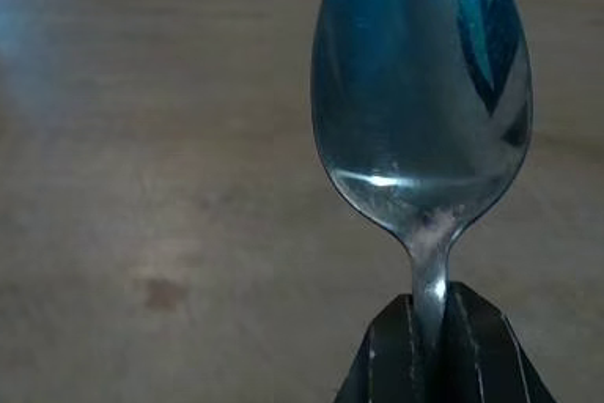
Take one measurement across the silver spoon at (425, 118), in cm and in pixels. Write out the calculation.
Physical span ≈ 4.2 cm
Endpoints: (313, 118), (530, 118)
Apparent span = 530 - 313 = 217 px
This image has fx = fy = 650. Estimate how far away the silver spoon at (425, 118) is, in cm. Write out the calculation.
Depth = focal length * physical span / apparent span = 650 * 4.2 / 217 = 12.6 cm
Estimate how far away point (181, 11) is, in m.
0.368
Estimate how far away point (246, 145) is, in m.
0.265
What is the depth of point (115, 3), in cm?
37.1
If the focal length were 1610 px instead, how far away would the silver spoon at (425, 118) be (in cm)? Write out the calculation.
Depth = focal length * physical span / apparent span = 1610 * 4.2 / 217 = 31.2 cm
